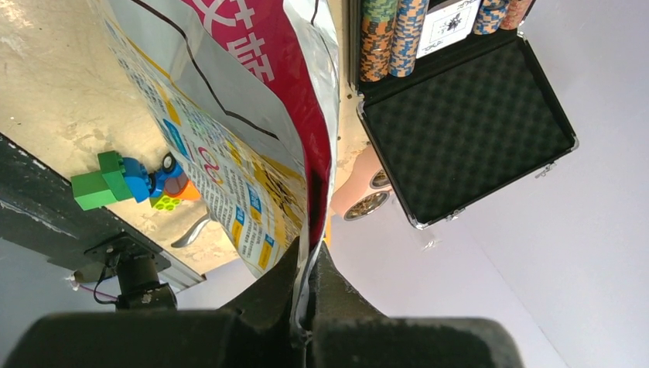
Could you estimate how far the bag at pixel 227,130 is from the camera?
About 5.9 inches.

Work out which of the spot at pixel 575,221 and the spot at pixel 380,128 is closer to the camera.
The spot at pixel 380,128.

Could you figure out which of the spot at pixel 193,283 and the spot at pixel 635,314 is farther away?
The spot at pixel 193,283.

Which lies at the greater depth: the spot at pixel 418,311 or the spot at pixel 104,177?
The spot at pixel 418,311.

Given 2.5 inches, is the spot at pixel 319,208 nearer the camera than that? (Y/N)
N.

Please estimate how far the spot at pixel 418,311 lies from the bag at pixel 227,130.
About 33.5 inches.

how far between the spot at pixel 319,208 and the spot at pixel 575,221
About 28.9 inches.

